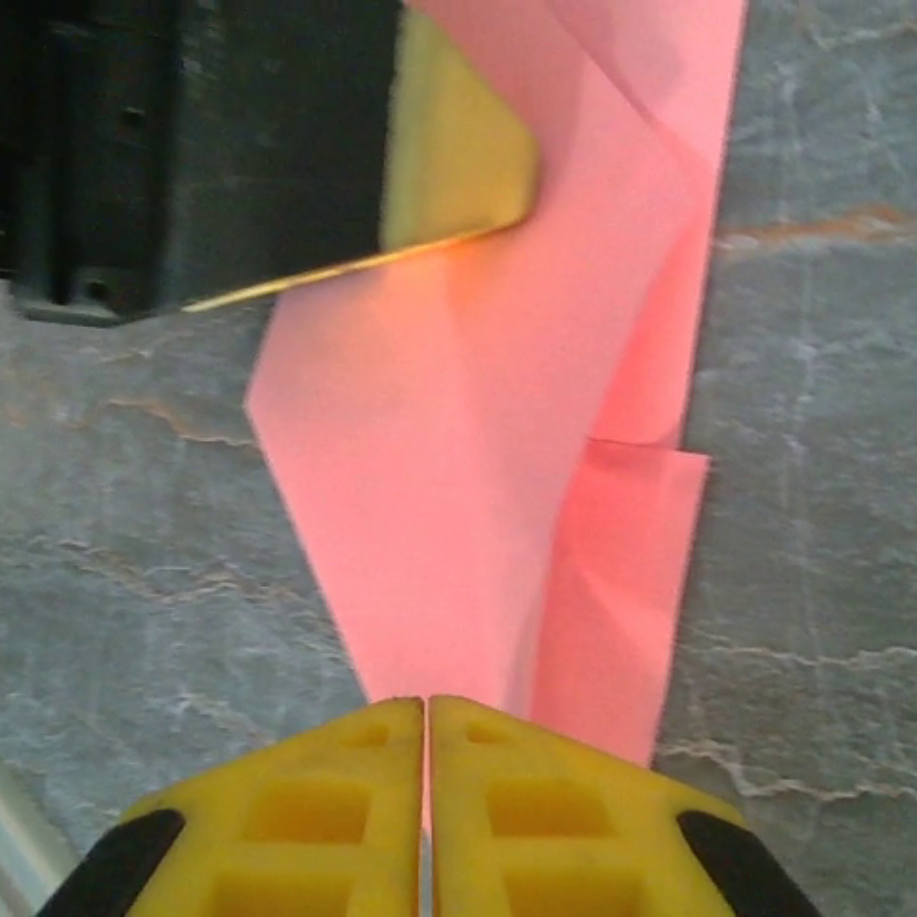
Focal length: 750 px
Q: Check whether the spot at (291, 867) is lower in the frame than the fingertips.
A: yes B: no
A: A: yes
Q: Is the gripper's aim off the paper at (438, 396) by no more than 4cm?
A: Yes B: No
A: A: Yes
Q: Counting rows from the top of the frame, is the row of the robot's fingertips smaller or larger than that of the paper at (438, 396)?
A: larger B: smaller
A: A: larger
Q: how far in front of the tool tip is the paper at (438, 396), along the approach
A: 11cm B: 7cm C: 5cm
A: B: 7cm
